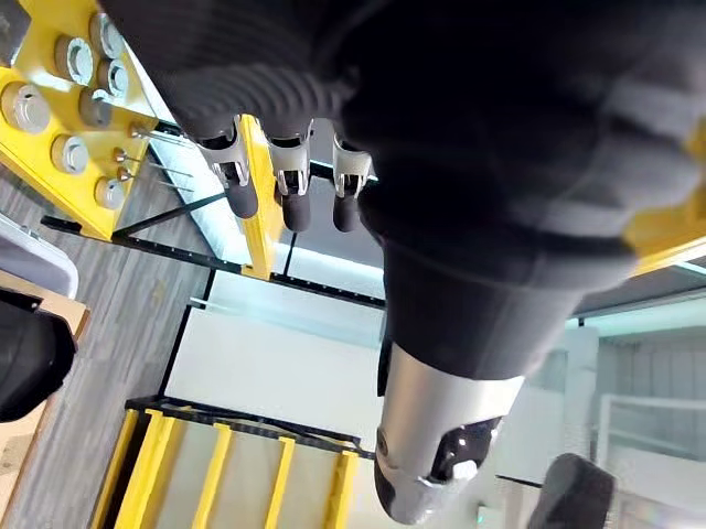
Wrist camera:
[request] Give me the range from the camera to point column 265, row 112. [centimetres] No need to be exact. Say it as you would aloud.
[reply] Nine centimetres
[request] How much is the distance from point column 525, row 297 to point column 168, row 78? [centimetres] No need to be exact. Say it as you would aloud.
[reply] Ten centimetres
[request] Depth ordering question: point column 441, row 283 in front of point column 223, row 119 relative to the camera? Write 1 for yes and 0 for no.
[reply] 1
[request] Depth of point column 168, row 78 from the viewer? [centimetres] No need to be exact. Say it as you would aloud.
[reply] Eight centimetres
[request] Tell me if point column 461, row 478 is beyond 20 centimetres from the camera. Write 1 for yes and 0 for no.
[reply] 0
